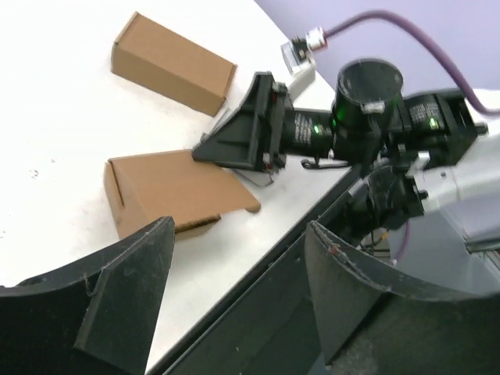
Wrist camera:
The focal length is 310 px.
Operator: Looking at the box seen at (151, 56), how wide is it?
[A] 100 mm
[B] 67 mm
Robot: [A] 100 mm
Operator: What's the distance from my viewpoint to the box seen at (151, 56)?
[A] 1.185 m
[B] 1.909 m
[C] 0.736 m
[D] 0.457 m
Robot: [D] 0.457 m
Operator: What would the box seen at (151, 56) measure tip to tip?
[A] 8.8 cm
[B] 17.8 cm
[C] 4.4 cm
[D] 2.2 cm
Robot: [B] 17.8 cm
